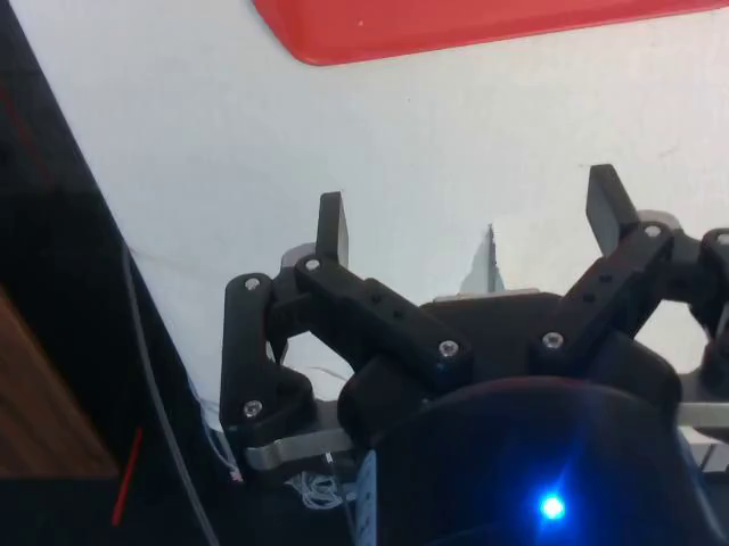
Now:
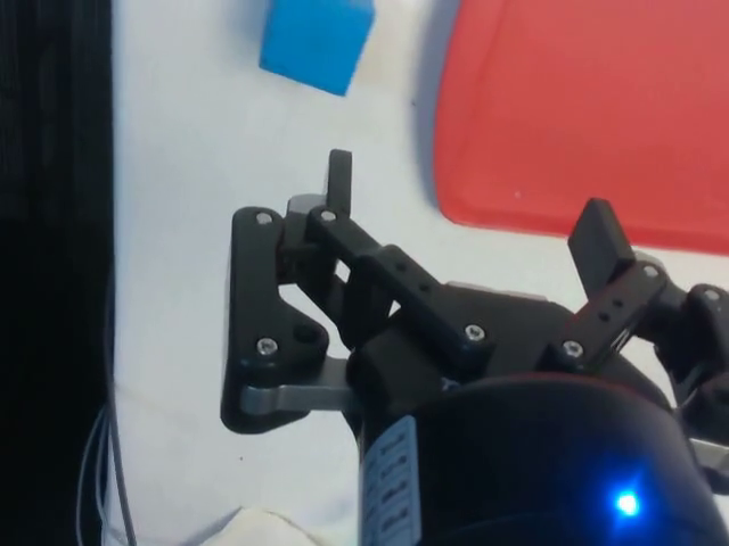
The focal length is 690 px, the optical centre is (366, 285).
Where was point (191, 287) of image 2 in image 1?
[153, 173]
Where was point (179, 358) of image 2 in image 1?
[176, 238]
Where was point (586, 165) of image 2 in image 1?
out of view
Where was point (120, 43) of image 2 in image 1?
out of view
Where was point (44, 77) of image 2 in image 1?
hidden
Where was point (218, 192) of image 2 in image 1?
[130, 85]
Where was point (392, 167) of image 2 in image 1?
[249, 23]
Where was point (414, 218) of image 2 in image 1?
[291, 65]
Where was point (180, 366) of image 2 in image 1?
[180, 245]
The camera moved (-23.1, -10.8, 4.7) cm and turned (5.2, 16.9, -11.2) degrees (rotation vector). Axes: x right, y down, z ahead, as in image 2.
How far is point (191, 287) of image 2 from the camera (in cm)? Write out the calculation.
Same point in image 1: (153, 173)
Lens distortion: small
With the camera's turn undone = (153, 173) rotated by (-5.2, -16.9, 11.2) degrees = (-69, 159)
Disparity in x = -69 - 191 = -260 px
Pixels from centre = -69 - 366 = -435 px
Depth = (focal length · move right - pixels from centre · move ahead) / disparity = (690 · (-23.1) - (-435) · 4.7) / (-260) = (-15939 - (-2044.5)) / (-260) = -13894.5 / (-260) = 53.4 cm
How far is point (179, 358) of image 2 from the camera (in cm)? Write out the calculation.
Same point in image 1: (176, 238)
Lens distortion: small
With the camera's turn undone = (176, 238) rotated by (-5.2, -16.9, 11.2) degrees = (-58, 236)
Disparity in x = -58 - 179 = -237 px
Pixels from centre = -58 - 366 = -424 px
Depth = (focal length · move right - pixels from centre · move ahead) / disparity = (690 · (-23.1) - (-424) · 4.7) / (-237) = (-15939 - (-1992.8)) / (-237) = -13946.2 / (-237) = 58.8 cm
